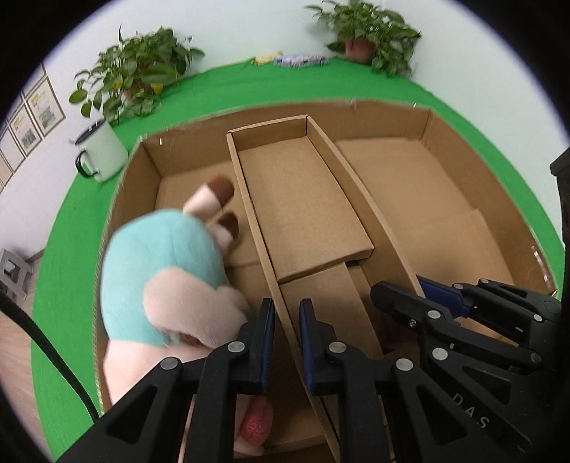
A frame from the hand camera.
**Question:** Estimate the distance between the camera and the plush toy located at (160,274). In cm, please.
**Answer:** 9.6 centimeters

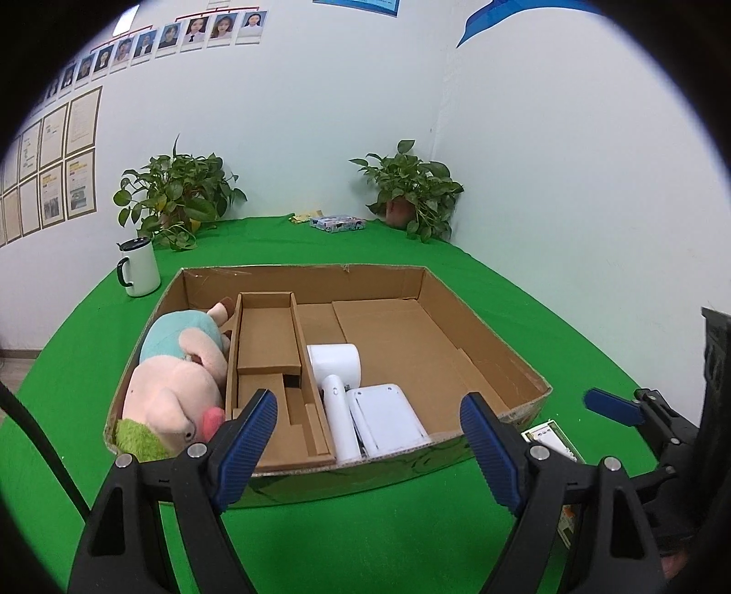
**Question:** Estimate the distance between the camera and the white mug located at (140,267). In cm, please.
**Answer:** 42.9 centimeters

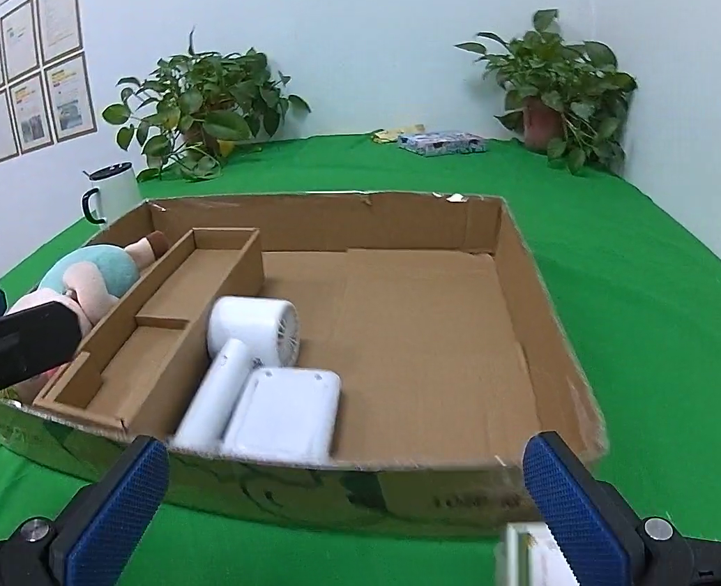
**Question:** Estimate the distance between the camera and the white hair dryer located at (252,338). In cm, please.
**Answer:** 30.3 centimeters

